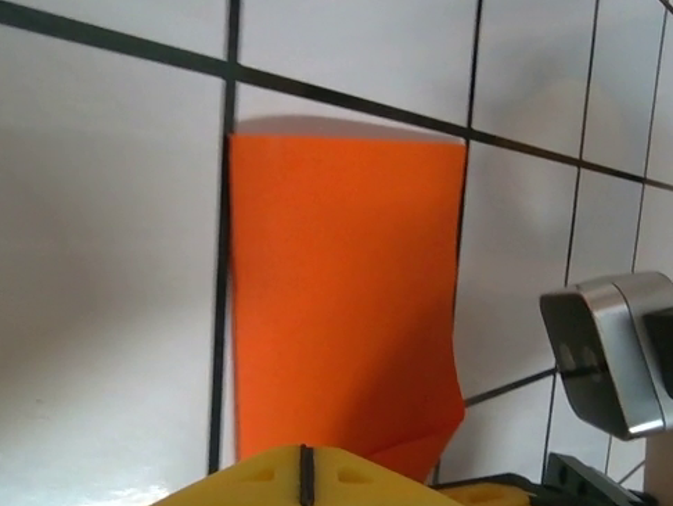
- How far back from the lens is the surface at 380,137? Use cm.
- Maybe 16.1 centimeters.
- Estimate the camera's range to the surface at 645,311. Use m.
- Roughly 0.146 meters from the viewpoint.
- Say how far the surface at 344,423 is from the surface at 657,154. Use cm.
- Approximately 29.4 centimeters.
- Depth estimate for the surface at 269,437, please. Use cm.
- Estimated at 14.1 centimeters.
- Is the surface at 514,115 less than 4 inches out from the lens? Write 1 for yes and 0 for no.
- 0
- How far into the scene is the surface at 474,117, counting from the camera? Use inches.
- 7.7 inches.
